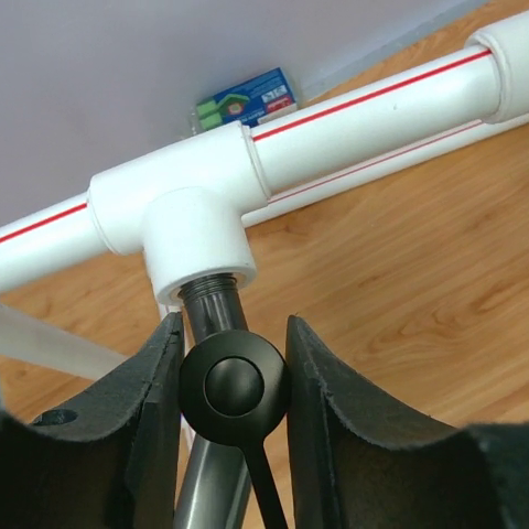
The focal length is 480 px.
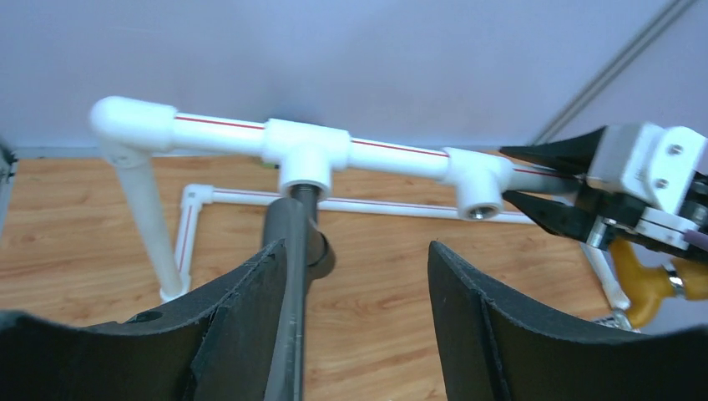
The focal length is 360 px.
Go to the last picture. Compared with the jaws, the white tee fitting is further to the right in the image.
